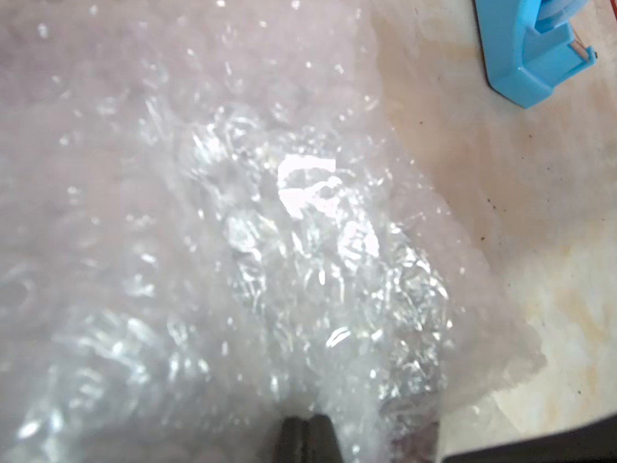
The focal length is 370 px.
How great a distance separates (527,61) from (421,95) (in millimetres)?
83

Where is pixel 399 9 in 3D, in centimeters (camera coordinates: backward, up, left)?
(-18.1, 10.2, -4.5)

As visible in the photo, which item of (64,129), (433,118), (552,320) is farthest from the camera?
(552,320)

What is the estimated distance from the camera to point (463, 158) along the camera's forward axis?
7.47 inches

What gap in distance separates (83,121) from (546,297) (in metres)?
0.235

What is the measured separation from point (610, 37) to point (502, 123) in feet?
1.029

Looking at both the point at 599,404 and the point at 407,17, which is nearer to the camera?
the point at 407,17

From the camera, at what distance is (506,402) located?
0.567ft

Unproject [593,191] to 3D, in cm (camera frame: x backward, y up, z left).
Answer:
(-28.4, 2.8, -21.6)

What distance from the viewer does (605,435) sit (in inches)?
3.38

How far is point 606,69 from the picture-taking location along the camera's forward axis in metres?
0.372

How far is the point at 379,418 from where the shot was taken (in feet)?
0.372

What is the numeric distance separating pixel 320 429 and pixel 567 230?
0.772 feet

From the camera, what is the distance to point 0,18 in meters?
0.079

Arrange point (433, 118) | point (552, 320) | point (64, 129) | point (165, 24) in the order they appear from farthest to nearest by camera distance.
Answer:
point (552, 320)
point (433, 118)
point (165, 24)
point (64, 129)

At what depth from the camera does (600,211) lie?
0.937ft

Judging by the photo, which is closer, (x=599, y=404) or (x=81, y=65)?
(x=81, y=65)

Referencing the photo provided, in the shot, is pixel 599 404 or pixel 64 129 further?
pixel 599 404

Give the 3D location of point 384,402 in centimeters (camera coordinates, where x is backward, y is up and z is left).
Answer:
(-11.5, -5.0, -2.3)

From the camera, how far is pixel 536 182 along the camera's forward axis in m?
0.233

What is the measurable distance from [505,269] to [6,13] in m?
0.214

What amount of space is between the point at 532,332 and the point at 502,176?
0.261ft

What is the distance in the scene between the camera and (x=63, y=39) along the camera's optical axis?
8.4cm
